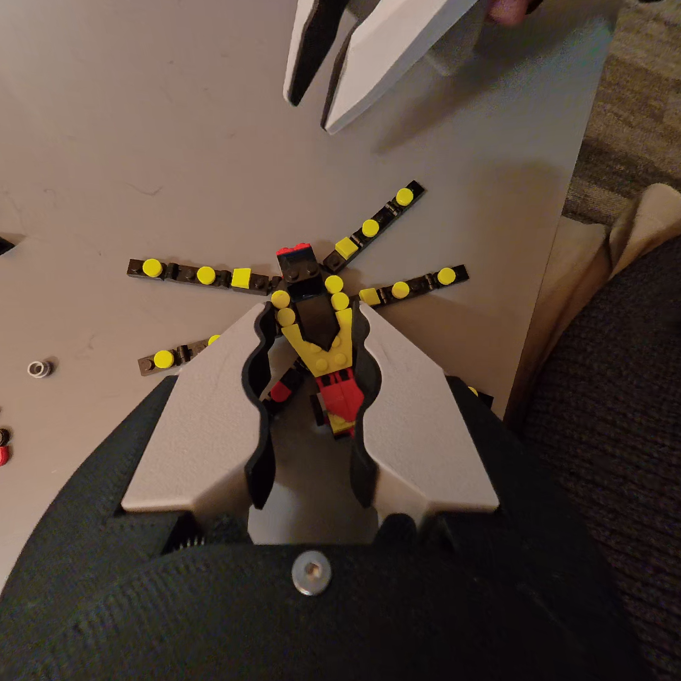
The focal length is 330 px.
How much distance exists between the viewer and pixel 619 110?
1158 mm

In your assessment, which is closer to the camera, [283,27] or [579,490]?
[579,490]

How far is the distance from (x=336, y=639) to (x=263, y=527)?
0.362ft

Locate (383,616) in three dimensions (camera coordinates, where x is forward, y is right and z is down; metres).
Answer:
(0.046, 0.006, 0.038)

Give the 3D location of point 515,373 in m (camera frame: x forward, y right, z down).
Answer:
(0.180, 0.089, 0.018)

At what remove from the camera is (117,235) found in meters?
0.16

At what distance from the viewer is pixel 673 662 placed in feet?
0.36

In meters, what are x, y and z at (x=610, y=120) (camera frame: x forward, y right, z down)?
(1.147, 0.850, -0.700)

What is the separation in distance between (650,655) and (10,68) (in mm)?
369

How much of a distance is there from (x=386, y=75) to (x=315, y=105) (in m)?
0.08

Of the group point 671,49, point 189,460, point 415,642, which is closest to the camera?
point 415,642

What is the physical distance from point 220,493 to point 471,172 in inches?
7.78

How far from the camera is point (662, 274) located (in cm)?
18.1

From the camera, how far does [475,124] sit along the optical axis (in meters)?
0.20

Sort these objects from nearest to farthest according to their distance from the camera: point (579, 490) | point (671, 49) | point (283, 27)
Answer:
1. point (579, 490)
2. point (283, 27)
3. point (671, 49)

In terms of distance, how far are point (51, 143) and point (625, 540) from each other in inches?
11.95

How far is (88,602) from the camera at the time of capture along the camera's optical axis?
4.7 cm

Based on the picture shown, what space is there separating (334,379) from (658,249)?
0.19 metres

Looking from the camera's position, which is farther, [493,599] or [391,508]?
[391,508]

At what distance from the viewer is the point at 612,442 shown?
141 millimetres

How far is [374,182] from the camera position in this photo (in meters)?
0.18

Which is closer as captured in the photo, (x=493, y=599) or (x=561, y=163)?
(x=493, y=599)

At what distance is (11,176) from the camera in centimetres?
15.5
